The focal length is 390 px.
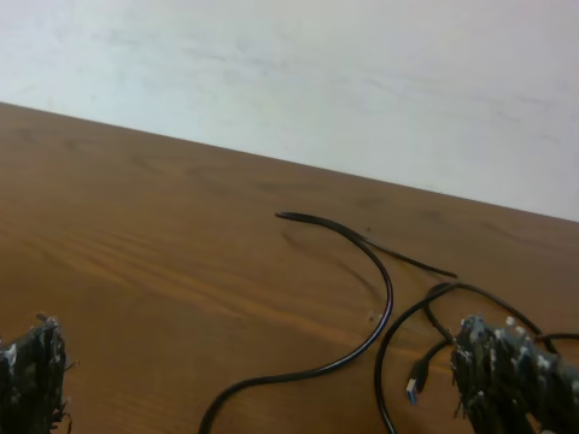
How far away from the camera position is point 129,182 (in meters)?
0.483

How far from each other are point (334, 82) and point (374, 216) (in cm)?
19.5

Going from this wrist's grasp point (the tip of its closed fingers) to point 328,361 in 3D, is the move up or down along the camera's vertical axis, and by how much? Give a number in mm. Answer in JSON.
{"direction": "down", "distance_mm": 76}

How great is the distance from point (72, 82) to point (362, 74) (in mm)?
467

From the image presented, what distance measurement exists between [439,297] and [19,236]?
1.360ft

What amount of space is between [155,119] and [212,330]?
43.3 cm

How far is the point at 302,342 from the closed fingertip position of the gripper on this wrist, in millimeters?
229

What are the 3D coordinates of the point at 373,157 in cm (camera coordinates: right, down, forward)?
(12.1, -8.8, 58.9)

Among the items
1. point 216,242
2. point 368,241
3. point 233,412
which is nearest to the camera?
point 233,412

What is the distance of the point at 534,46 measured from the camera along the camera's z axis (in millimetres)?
496

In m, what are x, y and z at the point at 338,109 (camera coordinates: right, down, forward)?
(0.068, -0.154, 0.566)

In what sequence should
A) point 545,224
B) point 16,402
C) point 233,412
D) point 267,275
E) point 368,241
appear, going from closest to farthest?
point 16,402, point 233,412, point 267,275, point 368,241, point 545,224

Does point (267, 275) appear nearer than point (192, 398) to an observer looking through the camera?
No

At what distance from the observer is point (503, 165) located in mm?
564

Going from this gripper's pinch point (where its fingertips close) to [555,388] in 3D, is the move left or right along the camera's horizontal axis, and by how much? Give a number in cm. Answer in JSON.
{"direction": "right", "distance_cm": 5.1}

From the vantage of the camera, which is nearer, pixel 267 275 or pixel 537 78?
pixel 267 275

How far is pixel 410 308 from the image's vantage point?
1.220 feet

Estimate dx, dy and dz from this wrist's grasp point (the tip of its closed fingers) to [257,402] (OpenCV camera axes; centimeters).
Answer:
(-1.2, 9.1, 16.9)

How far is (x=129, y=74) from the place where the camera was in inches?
23.40

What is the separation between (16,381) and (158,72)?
591mm

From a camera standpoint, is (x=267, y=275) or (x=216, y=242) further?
(x=216, y=242)

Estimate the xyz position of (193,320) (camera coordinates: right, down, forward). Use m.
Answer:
(-0.078, 0.084, 0.313)

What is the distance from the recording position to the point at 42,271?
326mm

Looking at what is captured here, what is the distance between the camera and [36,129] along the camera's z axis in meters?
0.574

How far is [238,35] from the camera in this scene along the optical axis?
54.3 centimetres

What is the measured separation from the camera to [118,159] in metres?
0.530

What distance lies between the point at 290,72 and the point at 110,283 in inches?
14.97
